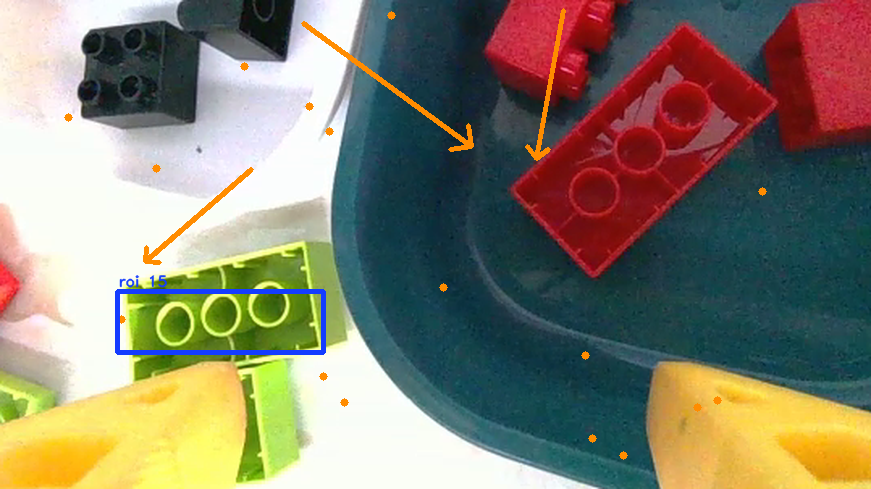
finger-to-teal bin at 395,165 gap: 6.6 cm
